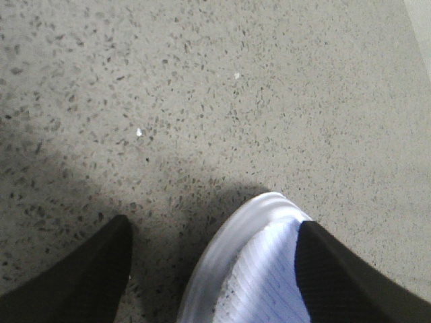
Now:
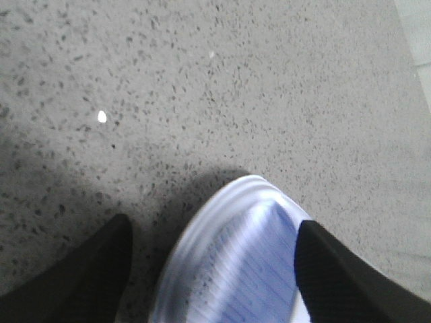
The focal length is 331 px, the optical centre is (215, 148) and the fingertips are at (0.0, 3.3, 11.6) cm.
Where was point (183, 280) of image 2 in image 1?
[210, 289]
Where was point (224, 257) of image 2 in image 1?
[246, 271]
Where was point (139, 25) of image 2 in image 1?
[173, 48]
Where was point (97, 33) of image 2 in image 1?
[138, 56]
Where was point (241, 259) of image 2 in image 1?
[261, 274]
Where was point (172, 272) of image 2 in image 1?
[200, 281]
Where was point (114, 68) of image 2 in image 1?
[151, 88]
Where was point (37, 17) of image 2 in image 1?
[87, 40]
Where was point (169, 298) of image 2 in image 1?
[196, 307]
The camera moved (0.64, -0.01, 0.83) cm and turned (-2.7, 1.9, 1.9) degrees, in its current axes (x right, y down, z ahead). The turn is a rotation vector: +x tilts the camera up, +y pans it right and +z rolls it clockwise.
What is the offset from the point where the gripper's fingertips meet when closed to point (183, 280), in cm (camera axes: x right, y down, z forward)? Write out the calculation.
Same point in image 1: (210, 289)
Lens distortion: small
Without the rotation = (210, 289) rotated by (2.7, -1.9, -1.9) degrees = (204, 271)
Parallax in x = 204 - 183 = 21 px
Pixels from centre = 204 - 215 = -11 px
Depth = (focal length · move right - pixels from centre · move ahead) / parallax = (331 · 0.64 - (-11) · 0.83) / 21 = (211.84 - (-9.13)) / 21 = 220.97 / 21 = 10.5 cm
Right of the camera = (x - centre x) · depth / focal length = (183 - 215) · 10.5 / 331 = -1.0 cm
Down from the camera = (y - centre y) · depth / focal length = (280 - 148) · 10.5 / 331 = 4.2 cm
Offset = (right, down, depth) - fingertips = (-1.0, 4.2, 10.5) - (0.0, 3.3, 11.6) = (-1.0, 0.9, -1.1) cm
Would the fingertips close on that exact spot? yes
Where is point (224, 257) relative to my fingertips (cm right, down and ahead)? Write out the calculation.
Same point in image 1: (246, 271)
Lens distortion: small
Without the rotation = (246, 271) rotated by (2.7, -1.9, -1.9) degrees = (238, 252)
Parallax in x = 238 - 224 = 14 px
Pixels from centre = 238 - 215 = 23 px
Depth = (focal length · move right - pixels from centre · move ahead) / parallax = (331 · 0.64 - 23 · 0.83) / 14 = (211.84 - 19.09) / 14 = 192.75 / 14 = 13.8 cm
Right of the camera = (x - centre x) · depth / focal length = (224 - 215) · 13.8 / 331 = 0.4 cm
Down from the camera = (y - centre y) · depth / focal length = (257 - 148) · 13.8 / 331 = 4.5 cm
Offset = (right, down, depth) - fingertips = (0.4, 4.5, 13.8) - (0.0, 3.3, 11.6) = (0.4, 1.2, 2.2) cm
Would the fingertips close on that exact spot? no
